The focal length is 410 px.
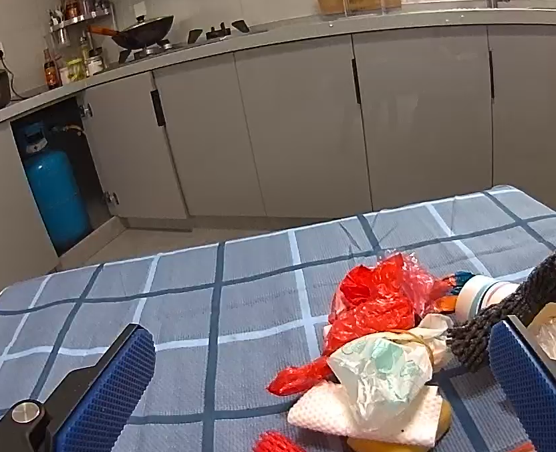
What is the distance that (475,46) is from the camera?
1.036m

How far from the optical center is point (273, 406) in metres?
0.334

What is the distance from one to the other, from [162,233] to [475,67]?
1.484m

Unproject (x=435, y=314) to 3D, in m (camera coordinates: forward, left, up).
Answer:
(0.324, -0.131, -0.076)

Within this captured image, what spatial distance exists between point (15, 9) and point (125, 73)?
101.2cm

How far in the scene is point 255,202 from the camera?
161.2 cm

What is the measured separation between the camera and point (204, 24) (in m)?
1.896

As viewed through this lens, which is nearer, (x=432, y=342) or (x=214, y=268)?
(x=432, y=342)

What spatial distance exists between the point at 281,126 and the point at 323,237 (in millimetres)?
920

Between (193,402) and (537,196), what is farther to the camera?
(537,196)

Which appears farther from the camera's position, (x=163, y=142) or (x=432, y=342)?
(x=163, y=142)

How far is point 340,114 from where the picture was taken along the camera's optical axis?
131.3 cm

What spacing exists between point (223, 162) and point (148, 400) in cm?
128.8

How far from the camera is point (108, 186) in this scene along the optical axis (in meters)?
1.901

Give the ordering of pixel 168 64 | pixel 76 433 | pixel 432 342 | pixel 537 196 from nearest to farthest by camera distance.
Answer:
pixel 76 433 → pixel 432 342 → pixel 537 196 → pixel 168 64

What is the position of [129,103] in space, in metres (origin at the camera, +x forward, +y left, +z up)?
(1.608, 0.634, 0.505)

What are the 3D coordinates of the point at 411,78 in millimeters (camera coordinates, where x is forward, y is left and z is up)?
(1162, -405, 452)

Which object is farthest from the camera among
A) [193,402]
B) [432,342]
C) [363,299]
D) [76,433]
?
[363,299]

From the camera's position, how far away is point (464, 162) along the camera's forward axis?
4.014 ft

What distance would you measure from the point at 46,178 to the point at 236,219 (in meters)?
0.901

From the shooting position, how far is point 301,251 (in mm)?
544

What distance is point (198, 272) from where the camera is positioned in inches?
21.84

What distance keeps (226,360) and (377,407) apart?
0.694 feet
